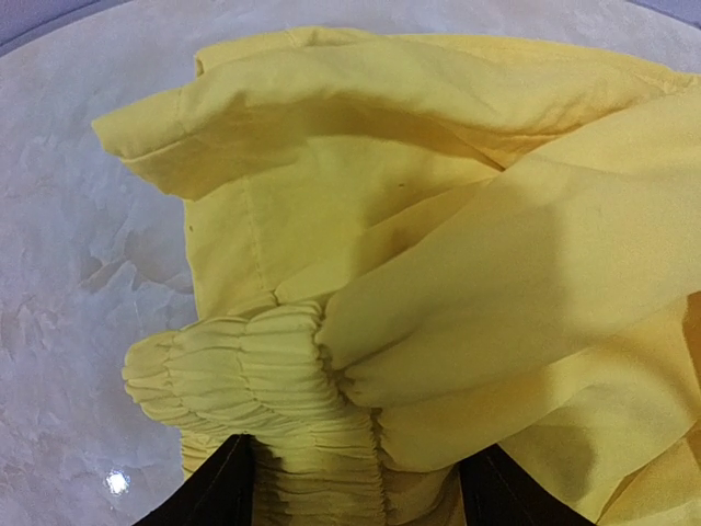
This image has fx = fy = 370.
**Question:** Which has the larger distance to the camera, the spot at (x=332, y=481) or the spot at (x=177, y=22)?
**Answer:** the spot at (x=177, y=22)

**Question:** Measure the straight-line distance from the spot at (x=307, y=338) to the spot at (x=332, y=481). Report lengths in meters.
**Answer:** about 0.038 m

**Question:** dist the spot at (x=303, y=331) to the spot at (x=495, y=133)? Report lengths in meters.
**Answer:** about 0.055 m

